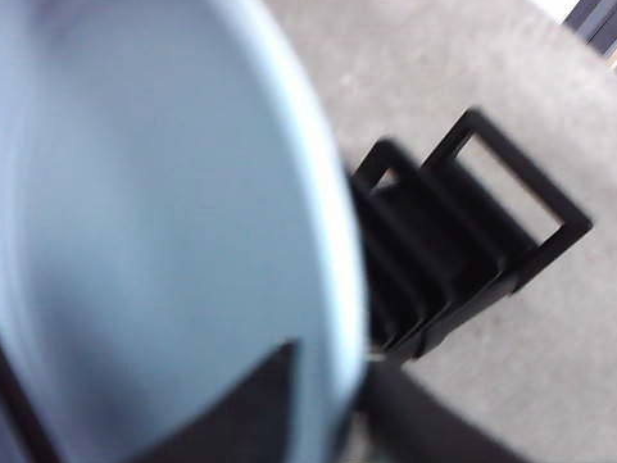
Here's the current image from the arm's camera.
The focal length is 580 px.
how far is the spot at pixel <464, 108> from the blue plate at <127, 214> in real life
About 46.1 cm
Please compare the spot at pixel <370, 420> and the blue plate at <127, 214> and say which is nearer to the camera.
The spot at pixel <370, 420>
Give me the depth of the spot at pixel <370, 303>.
About 28.5 cm
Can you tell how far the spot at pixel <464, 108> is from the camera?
About 59.0 cm
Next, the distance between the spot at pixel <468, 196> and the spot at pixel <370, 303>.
About 18.1 cm
